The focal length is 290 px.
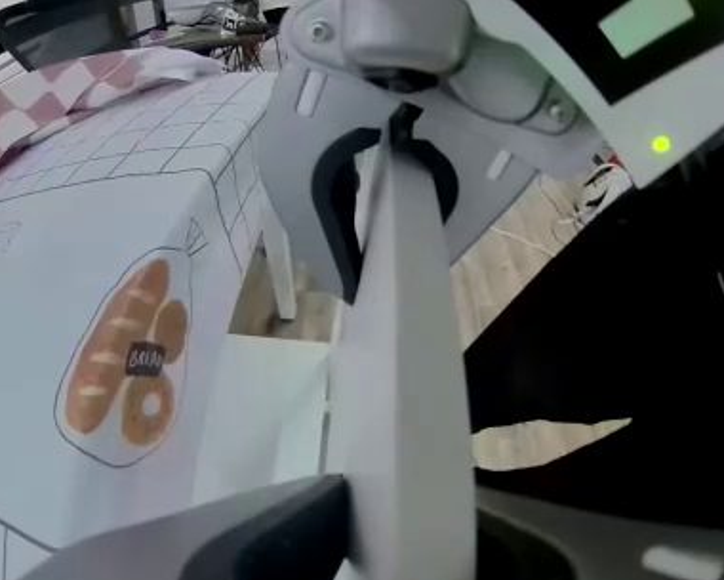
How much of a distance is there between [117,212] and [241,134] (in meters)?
0.164

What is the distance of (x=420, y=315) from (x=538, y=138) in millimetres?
70

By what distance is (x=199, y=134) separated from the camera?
0.292 m

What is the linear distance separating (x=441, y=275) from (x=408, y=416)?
0.176ft

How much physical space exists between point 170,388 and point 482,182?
252mm

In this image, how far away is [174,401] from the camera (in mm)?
205

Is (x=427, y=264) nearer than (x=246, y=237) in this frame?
Yes

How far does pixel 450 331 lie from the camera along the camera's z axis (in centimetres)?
9.3

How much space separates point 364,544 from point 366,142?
12.9 cm

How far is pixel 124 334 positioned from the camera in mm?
148

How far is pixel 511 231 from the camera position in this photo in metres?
1.503

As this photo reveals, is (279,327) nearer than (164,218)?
No

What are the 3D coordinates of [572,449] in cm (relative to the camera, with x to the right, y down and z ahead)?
(77.8, 55.8, 80.6)

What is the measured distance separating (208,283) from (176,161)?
129mm

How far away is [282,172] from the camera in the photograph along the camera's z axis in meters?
0.103

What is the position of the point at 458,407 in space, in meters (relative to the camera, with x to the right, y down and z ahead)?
(0.027, 0.033, 0.074)

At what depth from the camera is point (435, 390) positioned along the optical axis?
7.7cm

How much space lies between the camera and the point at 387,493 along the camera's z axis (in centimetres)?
6.0

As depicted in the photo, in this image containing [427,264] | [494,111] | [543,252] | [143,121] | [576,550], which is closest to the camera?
[576,550]

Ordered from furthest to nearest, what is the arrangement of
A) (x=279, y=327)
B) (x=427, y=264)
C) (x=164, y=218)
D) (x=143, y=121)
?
(x=279, y=327)
(x=143, y=121)
(x=164, y=218)
(x=427, y=264)

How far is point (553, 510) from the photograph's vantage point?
56mm

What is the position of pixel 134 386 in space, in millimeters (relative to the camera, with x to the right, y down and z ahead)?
(-152, 59, 154)

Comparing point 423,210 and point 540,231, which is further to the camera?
point 540,231
